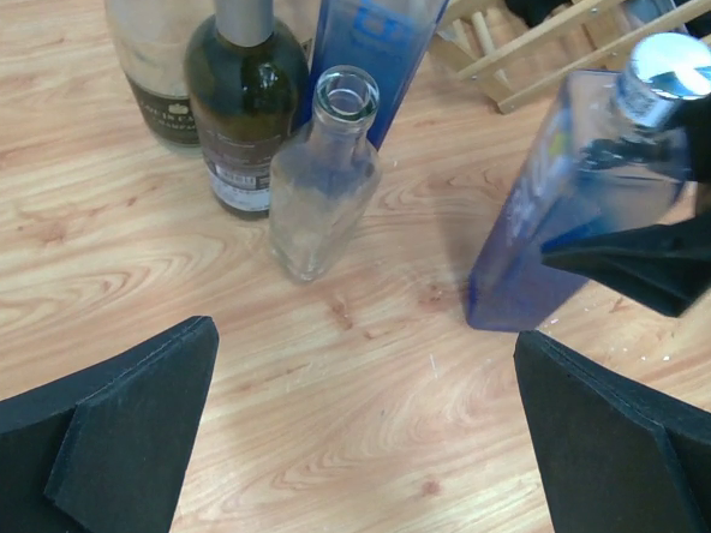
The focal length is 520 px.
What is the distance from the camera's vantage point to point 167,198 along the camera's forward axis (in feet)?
1.535

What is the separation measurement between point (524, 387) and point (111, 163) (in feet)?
1.441

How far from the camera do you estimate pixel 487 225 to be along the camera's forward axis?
515mm

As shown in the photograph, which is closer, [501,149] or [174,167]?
[174,167]

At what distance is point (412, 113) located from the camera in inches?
20.94

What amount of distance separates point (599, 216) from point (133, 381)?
0.778 feet

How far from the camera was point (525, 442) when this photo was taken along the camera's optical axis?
468 millimetres

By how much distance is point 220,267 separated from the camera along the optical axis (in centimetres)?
46.1

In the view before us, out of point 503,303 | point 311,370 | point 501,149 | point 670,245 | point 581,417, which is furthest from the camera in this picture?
point 501,149

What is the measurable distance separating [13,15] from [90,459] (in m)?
0.555

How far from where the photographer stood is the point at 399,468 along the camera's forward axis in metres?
0.444

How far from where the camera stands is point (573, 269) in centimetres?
30.0

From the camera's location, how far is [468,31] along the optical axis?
56.1 centimetres

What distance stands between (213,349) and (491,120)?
1.547 ft

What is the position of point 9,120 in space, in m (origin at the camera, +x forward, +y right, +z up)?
(0.461, -0.306, 0.129)

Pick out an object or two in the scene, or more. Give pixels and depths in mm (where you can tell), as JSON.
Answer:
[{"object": "small clear bottle", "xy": [326, 179]}, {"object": "dark green bottle", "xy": [237, 108], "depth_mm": 298}]

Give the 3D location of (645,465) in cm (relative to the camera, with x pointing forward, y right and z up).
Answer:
(7.9, 4.5, -3.1)
